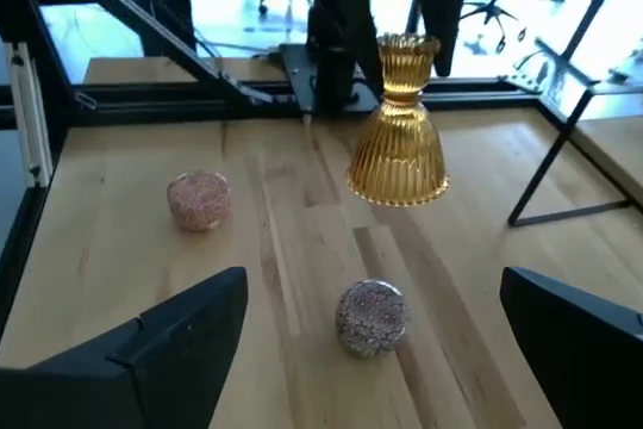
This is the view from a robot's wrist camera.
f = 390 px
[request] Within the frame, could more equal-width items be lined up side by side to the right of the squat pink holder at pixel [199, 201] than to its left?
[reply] yes
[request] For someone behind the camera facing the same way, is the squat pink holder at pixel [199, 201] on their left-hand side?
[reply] yes
